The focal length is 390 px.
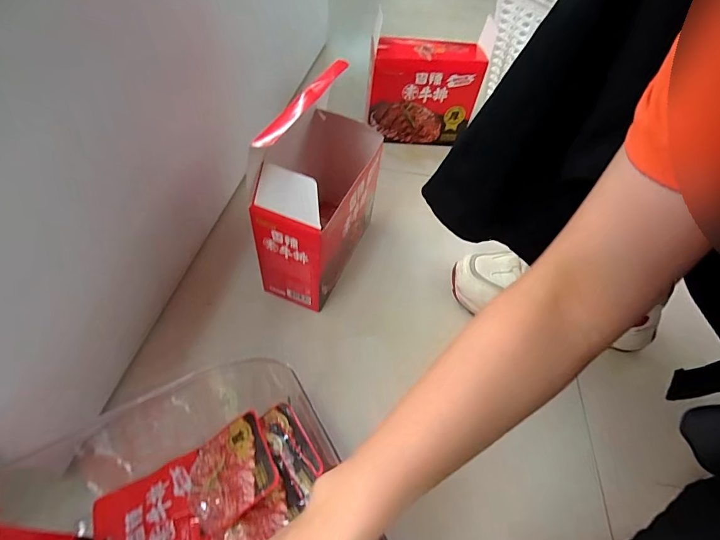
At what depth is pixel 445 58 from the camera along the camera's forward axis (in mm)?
608

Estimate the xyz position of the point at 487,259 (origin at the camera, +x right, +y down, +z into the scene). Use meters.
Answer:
(0.163, -0.014, 0.506)

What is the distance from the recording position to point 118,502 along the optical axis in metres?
0.330

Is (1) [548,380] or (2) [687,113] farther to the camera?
(1) [548,380]

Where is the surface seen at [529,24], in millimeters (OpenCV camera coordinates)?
(304, -441, 708)

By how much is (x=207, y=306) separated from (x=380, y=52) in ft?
1.517

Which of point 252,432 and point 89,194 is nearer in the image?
point 252,432

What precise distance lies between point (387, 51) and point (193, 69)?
14.65 inches

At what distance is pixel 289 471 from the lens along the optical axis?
0.352m

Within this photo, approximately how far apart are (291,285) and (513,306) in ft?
0.907

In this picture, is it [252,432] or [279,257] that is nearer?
[252,432]

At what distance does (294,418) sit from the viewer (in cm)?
38.1

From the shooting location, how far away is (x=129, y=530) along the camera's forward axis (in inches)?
12.30

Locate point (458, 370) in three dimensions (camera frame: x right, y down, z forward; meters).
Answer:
(0.064, 0.065, 0.256)

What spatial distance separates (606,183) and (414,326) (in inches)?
12.85

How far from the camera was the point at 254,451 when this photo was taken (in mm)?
336

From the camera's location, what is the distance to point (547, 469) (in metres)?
0.411

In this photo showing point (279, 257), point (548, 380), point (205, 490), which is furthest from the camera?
point (279, 257)

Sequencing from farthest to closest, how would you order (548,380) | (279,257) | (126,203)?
(126,203) → (279,257) → (548,380)

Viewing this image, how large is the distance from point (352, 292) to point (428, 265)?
118 mm

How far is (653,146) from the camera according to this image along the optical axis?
202 millimetres

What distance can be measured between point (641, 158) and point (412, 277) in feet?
1.219

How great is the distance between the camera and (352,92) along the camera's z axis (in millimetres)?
946
